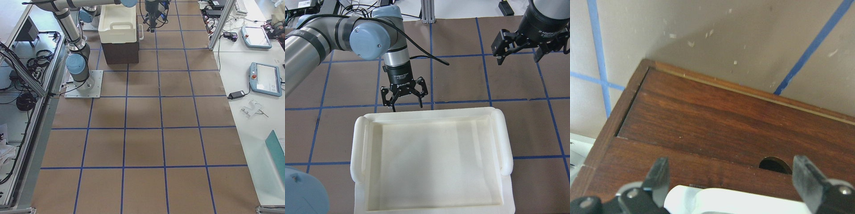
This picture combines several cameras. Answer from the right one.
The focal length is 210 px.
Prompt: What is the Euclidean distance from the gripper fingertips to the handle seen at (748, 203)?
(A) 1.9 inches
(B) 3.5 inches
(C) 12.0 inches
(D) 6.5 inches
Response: A

